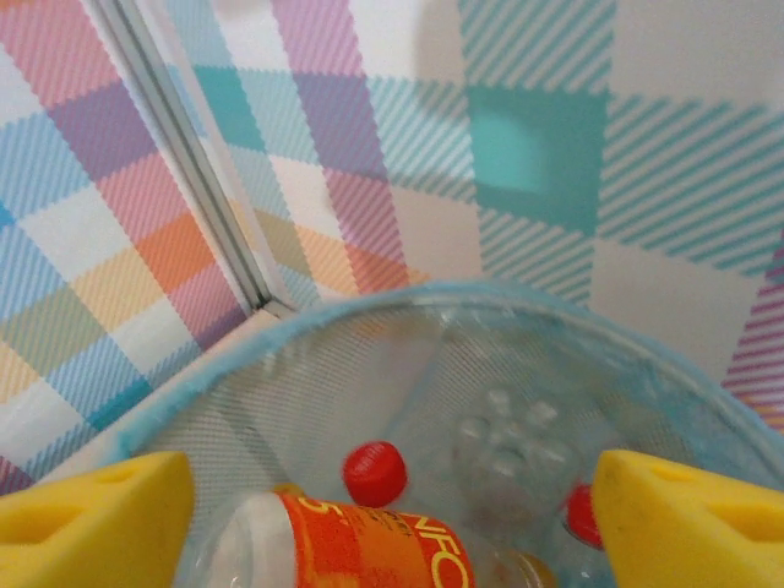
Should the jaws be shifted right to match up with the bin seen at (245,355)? no
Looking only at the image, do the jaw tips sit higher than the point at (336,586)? yes
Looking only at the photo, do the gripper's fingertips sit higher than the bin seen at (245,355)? no
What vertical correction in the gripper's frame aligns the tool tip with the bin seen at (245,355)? 5.6 cm down
